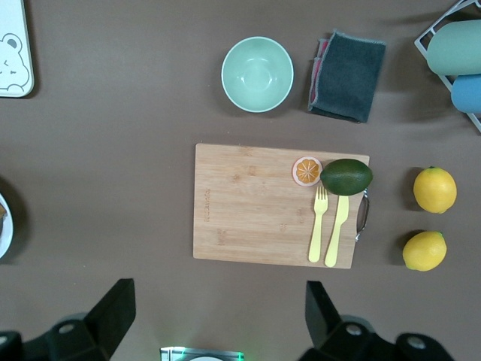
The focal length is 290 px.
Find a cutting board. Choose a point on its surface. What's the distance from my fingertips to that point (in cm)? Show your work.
Where the fingertips would meet: at (223, 287), depth ≈ 16.4 cm
Cutting board: at (254, 216), depth ≈ 57.8 cm
Ahead = object depth - fingertip depth = 57.8 - 16.4 = 41.4 cm
Right of the fingertips ≈ 3.5 cm
Down from the fingertips ≈ 0.8 cm
Total distance = √(ahead² + right² + down²) = √(41.4² + 3.5² + 0.8²) = 41.6 cm
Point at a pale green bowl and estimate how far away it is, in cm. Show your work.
Location: (258, 69)
Edges: (231, 48), (283, 100)
Apparent span = √((283 - 231)² + (100 - 48)²) = 74 px
Physical span ≈ 12.0 cm
Depth = focal length × physical span / apparent span = 290 × 12.0 / 74 = 47.0 cm
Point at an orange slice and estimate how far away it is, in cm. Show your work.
Location: (306, 169)
Edges: (307, 156), (307, 186)
Apparent span = 186 - 156 = 30 px
Physical span ≈ 5.6 cm
Depth = focal length × physical span / apparent span = 290 × 5.6 / 30 = 54.1 cm
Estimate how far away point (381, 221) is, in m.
0.587
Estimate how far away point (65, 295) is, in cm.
64.9
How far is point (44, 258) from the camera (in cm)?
62.9
